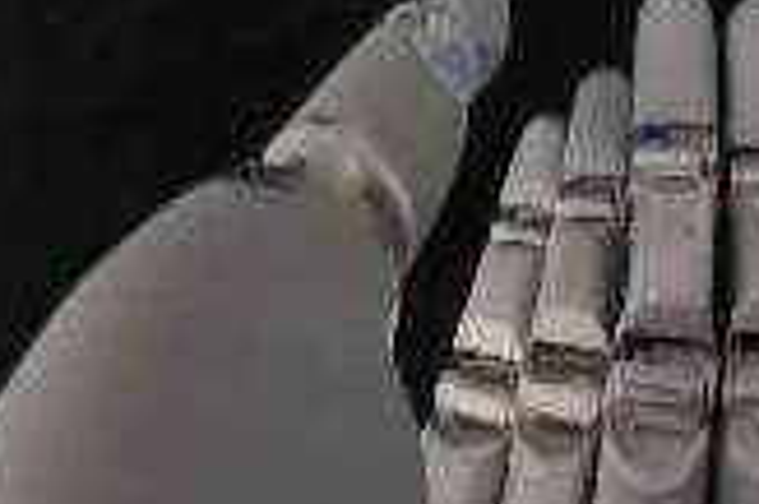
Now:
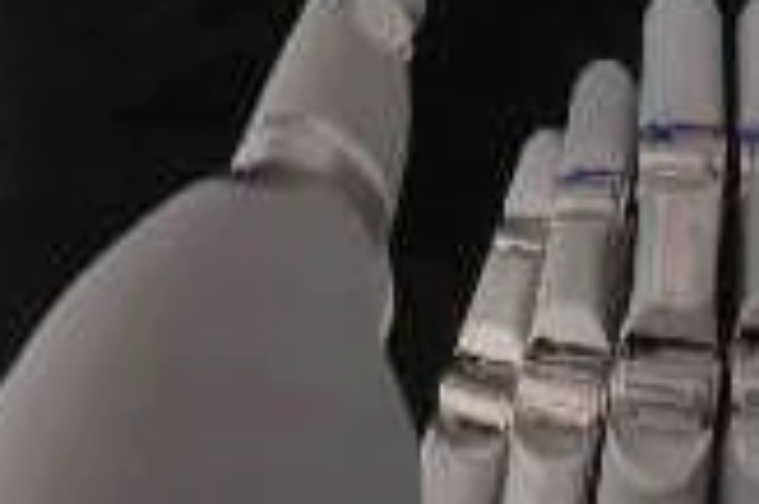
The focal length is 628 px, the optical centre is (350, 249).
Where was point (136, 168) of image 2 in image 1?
[108, 175]
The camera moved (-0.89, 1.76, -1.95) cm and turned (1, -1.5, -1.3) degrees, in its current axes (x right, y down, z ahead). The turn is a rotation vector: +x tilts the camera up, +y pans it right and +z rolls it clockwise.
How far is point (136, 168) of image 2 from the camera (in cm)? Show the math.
In image 1: (108, 175)
Lens distortion: too large to triangulate
Depth by eye ≈ 91.3 cm
